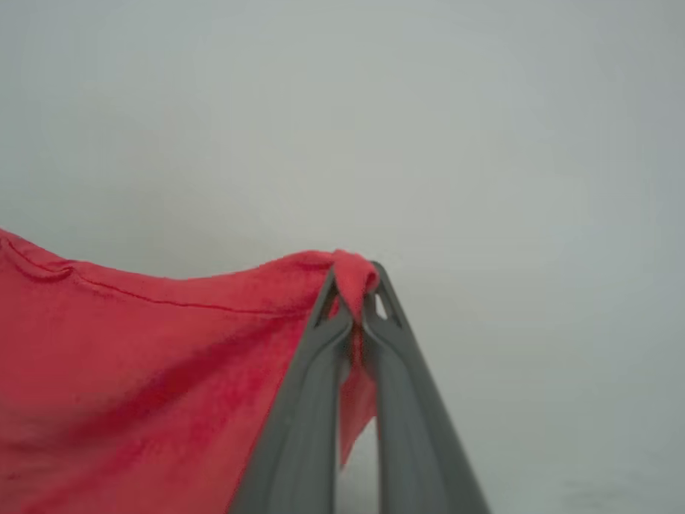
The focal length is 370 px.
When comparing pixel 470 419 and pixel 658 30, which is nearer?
pixel 658 30

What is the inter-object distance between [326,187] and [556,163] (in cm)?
23.0

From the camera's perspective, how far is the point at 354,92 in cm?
36.3

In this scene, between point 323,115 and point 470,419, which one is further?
point 470,419

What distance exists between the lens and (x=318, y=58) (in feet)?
1.215

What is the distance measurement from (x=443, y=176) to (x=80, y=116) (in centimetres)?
45.6

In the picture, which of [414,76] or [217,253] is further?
[217,253]

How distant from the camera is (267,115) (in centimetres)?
38.6

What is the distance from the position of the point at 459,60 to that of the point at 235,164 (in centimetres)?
26.8

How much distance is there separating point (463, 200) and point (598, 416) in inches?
11.67

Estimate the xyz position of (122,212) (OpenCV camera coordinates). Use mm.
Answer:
(-296, -61, 490)

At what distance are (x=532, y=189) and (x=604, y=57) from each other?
0.499ft

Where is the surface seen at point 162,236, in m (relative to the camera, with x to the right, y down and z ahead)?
(-0.239, -0.027, 0.484)

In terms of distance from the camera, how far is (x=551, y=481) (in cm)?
45.8

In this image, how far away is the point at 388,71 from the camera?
37.5 centimetres

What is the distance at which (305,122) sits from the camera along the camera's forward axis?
1.236 ft

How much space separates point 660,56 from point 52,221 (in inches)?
30.74

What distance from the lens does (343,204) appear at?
396mm

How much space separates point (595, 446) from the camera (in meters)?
0.414

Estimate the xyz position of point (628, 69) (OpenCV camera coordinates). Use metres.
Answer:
(0.278, -0.182, 0.332)

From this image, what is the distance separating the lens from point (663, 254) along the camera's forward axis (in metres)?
0.322
